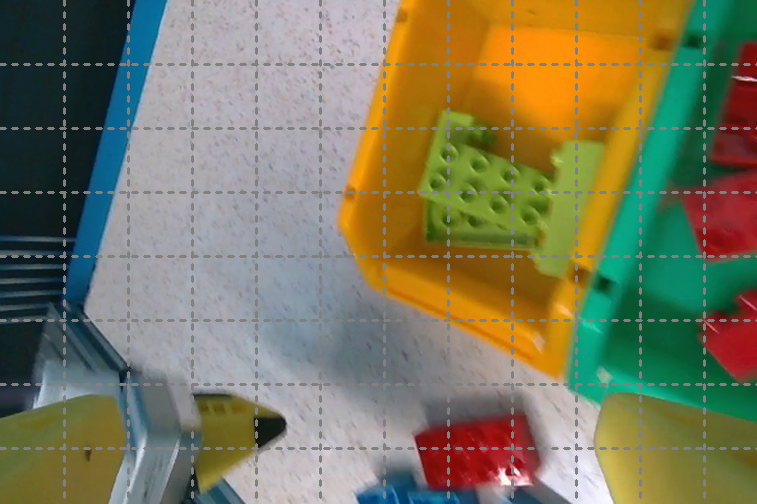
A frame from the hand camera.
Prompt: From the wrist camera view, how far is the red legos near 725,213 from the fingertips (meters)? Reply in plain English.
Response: Measured from the fingertips, the red legos near 725,213 is 0.195 m away.

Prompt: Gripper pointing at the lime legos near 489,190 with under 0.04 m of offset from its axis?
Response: No

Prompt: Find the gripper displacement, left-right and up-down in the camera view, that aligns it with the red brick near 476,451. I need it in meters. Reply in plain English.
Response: The alignment correction needed for the red brick near 476,451 in the tool frame is 0.067 m right and 0.155 m down.

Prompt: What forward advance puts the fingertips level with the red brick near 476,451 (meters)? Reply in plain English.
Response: Ignoring sideways offset, the red brick near 476,451 is ahead of the fingertips along the approach axis by 0.123 m.

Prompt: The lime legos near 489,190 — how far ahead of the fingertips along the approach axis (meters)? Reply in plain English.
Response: The remaining forward travel before the fingers are even with the lime legos near 489,190 is 0.168 m.

